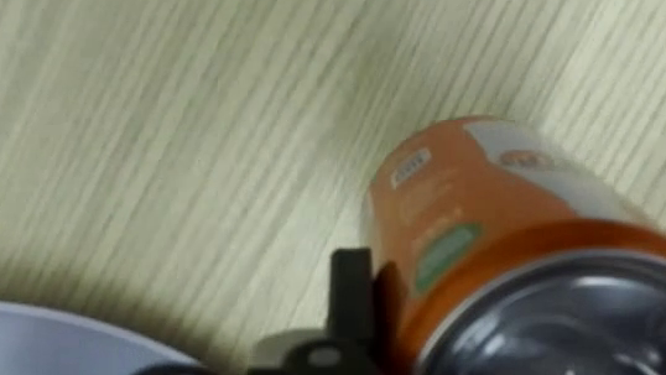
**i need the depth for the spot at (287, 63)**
about 26 cm

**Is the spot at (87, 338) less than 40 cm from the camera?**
yes

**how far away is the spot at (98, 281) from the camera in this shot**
about 27 cm

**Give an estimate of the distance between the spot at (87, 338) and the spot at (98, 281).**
about 2 cm

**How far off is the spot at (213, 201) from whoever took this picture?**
about 27 cm

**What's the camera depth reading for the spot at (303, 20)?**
about 25 cm

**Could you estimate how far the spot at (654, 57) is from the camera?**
about 26 cm

